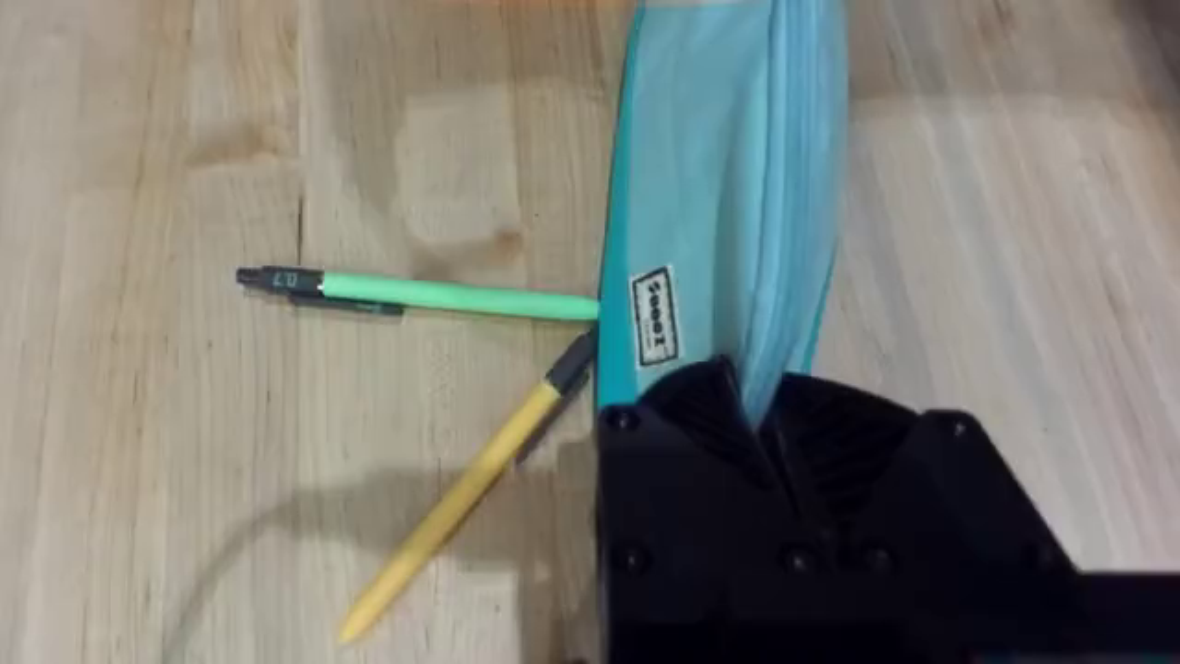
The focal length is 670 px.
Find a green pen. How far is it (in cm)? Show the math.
Pixel: (371, 294)
Edges: (237, 280), (595, 316)
Apparent size = sqrt((595 - 237)^2 + (316 - 280)^2) = 360 px
Physical size: about 14.2 cm
Distance = focal length * physical size / apparent size = 670 * 14.2 / 360 = 26.4 cm
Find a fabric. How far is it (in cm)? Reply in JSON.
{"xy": [719, 255], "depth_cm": 19.8}
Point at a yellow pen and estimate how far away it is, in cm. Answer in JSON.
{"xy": [563, 379], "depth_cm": 25.7}
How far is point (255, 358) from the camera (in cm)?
26.1
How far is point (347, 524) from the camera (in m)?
0.245
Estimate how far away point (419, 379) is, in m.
0.262
